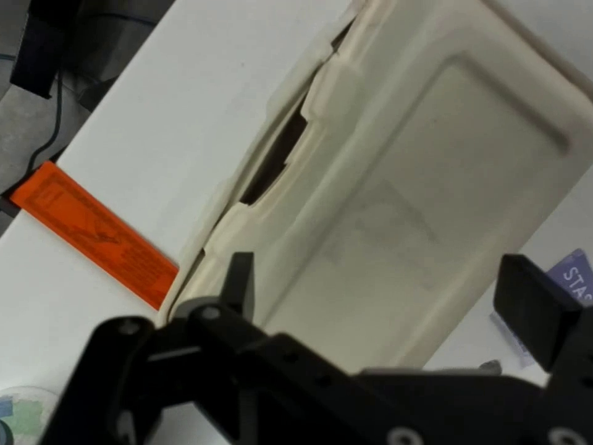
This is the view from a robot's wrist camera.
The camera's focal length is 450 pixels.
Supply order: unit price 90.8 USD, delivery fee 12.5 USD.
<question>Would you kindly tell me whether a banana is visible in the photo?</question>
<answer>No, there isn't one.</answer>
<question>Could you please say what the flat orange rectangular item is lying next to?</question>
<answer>The flat orange item is lying on the white surface next to the large beige container.</answer>
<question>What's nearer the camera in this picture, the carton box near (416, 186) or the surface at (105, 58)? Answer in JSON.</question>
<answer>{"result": "carton box near (416, 186)"}</answer>
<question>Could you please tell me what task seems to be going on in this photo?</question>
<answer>The gripper seems to be reaching toward a closed beige container, perhaps to open or grasp it.</answer>
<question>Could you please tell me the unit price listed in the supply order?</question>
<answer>The unit price is 90.8 USD.</answer>
